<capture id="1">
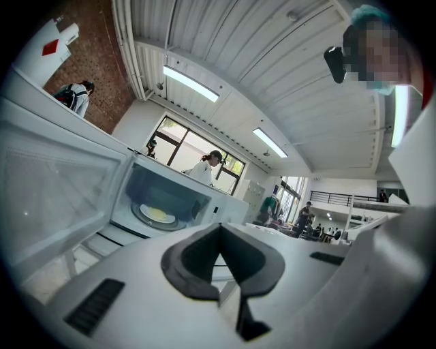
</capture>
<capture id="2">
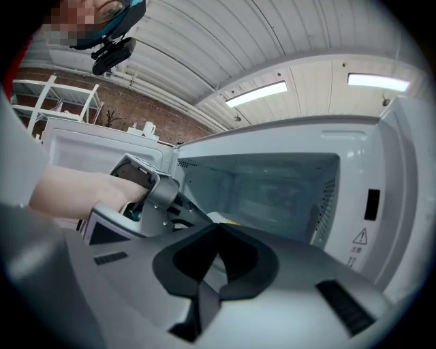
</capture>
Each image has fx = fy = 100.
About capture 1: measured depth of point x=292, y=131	6.1 feet
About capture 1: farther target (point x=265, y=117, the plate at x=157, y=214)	point x=265, y=117
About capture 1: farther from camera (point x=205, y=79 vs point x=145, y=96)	point x=145, y=96
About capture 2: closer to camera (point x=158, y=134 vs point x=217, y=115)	point x=158, y=134
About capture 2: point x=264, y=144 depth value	0.3 feet
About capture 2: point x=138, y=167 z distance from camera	0.4 feet
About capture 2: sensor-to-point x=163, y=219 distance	0.3 feet
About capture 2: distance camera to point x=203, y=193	1.0 feet
